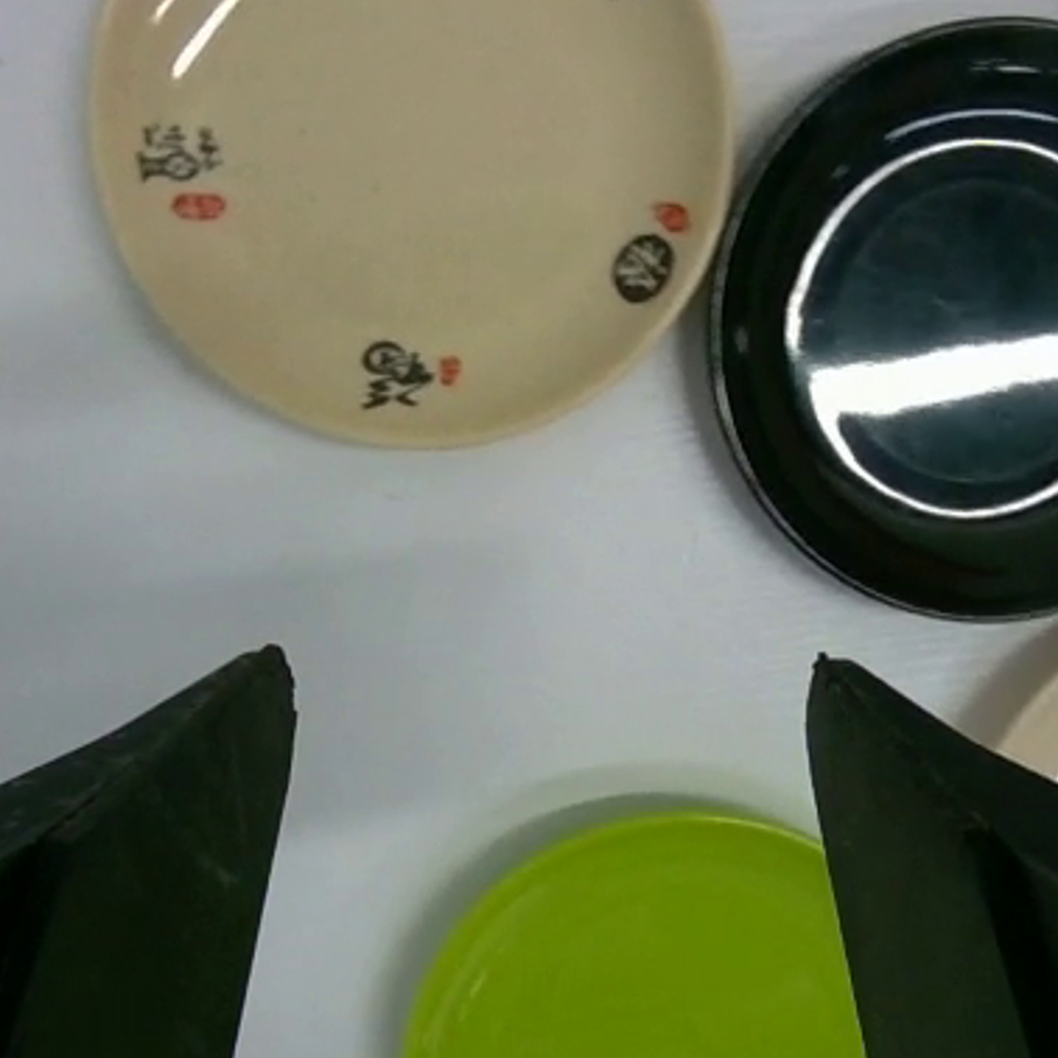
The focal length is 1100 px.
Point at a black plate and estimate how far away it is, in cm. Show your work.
Position in the image: (995, 303)
Endpoints: (995, 20), (995, 617)
Span in the image = 617 - 20 = 597 px
Real span ≈ 14.9 cm
Depth = focal length × real span / span in the image = 1100 × 14.9 / 597 = 27.5 cm
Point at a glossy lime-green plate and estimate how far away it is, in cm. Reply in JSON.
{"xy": [633, 1034], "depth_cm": 30.6}
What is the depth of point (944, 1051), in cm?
9.3
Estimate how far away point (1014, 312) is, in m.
0.289
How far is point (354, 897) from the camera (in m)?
0.299
